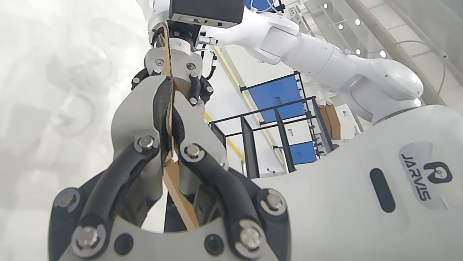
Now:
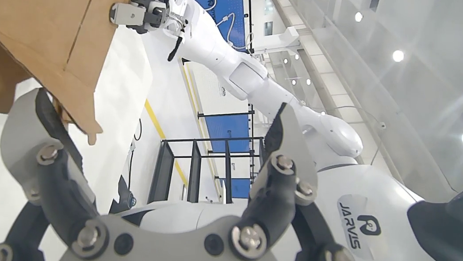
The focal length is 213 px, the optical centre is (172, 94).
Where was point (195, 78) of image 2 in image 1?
[229, 54]
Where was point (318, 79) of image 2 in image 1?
[368, 16]
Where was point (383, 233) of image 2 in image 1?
[455, 178]
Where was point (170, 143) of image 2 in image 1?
[218, 124]
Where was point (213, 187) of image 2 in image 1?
[274, 157]
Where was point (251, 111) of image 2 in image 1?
[297, 72]
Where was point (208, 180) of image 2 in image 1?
[266, 151]
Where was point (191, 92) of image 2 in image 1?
[228, 68]
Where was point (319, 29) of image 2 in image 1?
out of view
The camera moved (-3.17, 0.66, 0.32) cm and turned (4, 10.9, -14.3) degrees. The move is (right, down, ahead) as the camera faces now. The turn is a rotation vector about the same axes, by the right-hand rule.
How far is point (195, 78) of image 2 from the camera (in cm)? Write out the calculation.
In image 1: (229, 54)
Lens distortion: small
Corrected for the turn = (229, 54) rotated by (-4, -10.9, 14.3) degrees = (193, 80)
Parallax in x = 193 - 195 = -2 px, too small to triangulate
Depth ~ 385.3 cm
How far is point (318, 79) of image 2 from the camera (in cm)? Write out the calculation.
In image 1: (368, 16)
Lens distortion: too large to triangulate
Depth ~ 469.4 cm
